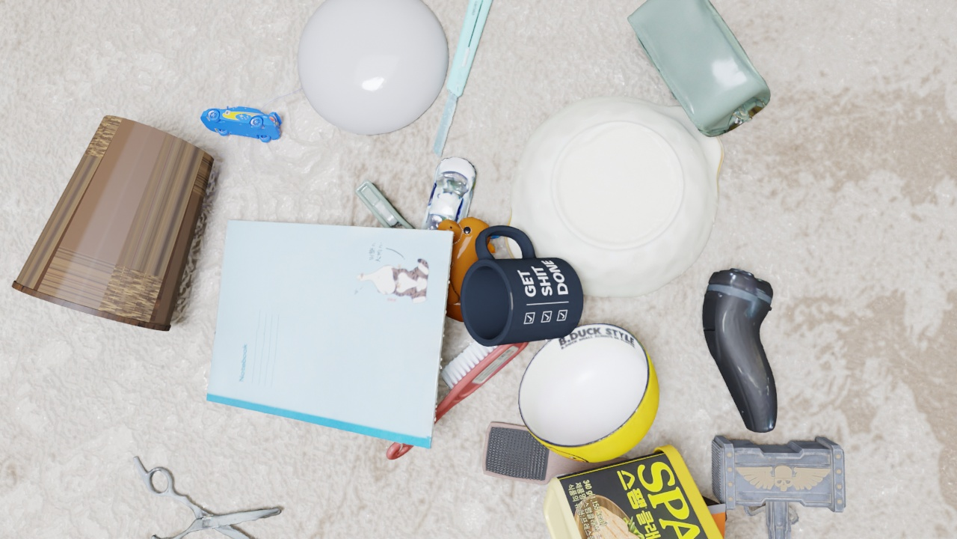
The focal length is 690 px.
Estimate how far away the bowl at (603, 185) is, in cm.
60.6
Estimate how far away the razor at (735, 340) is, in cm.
58.7
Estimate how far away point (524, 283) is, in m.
0.546
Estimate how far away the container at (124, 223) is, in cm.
63.3
